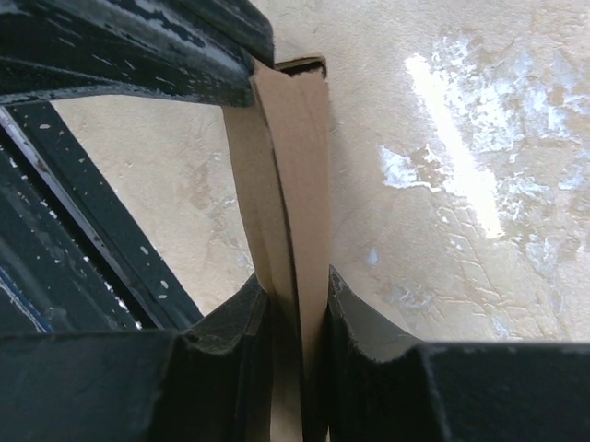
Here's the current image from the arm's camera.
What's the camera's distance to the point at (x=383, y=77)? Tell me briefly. About 6in.
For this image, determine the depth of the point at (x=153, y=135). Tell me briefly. Looks like 7in.
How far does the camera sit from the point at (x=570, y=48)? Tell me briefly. About 6in from the camera.
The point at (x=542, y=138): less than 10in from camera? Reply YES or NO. YES.
